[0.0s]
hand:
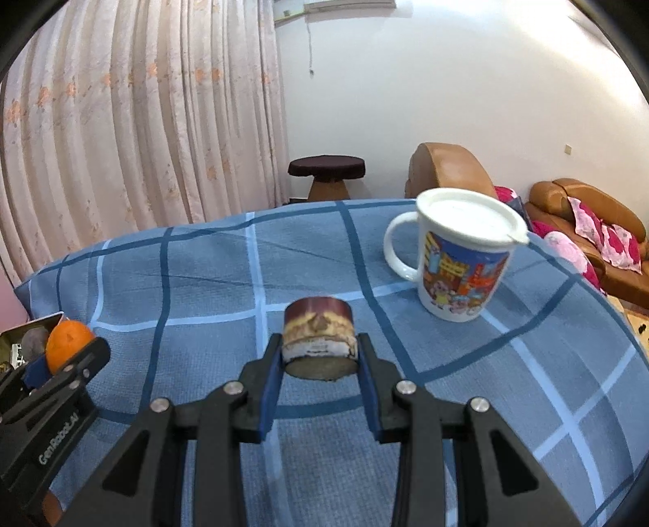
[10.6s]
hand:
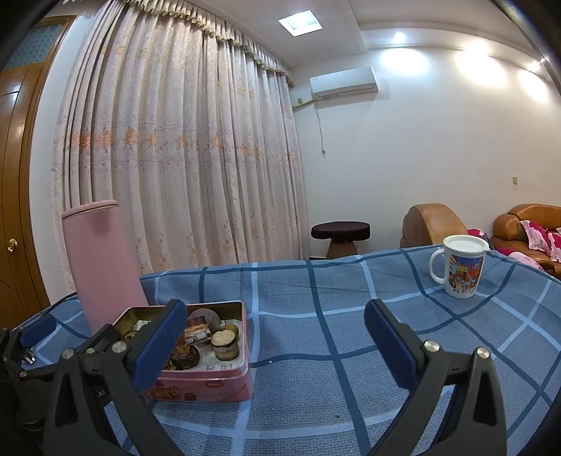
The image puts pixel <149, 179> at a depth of 1.015 meters.
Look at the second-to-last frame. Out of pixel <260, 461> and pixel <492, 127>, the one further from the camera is pixel <492, 127>.
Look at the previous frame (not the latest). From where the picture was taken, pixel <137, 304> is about 0.218 meters away.
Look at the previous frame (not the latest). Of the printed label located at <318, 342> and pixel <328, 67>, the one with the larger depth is pixel <328, 67>.
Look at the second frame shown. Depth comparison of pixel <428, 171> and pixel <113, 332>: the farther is pixel <428, 171>.
